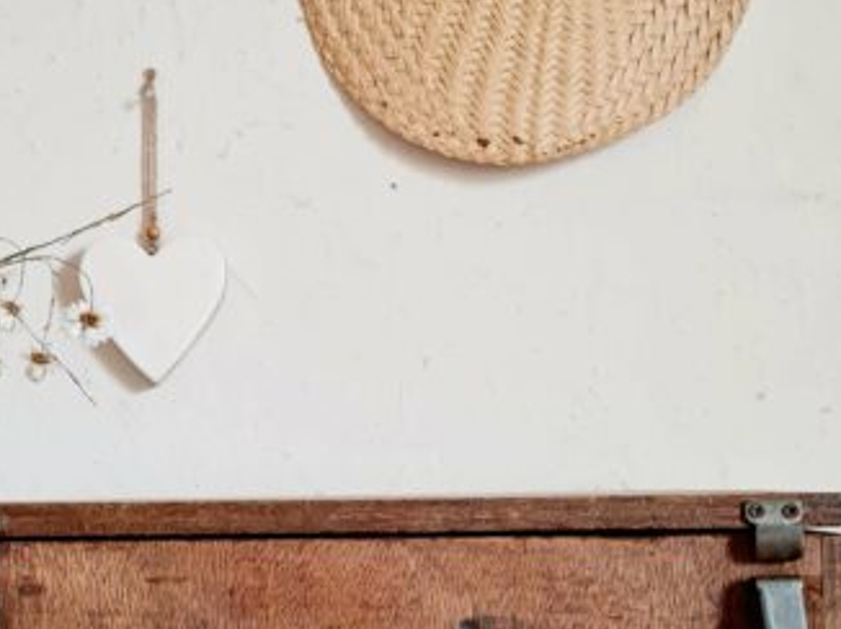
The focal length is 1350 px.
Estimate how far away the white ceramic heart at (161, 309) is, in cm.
141.2
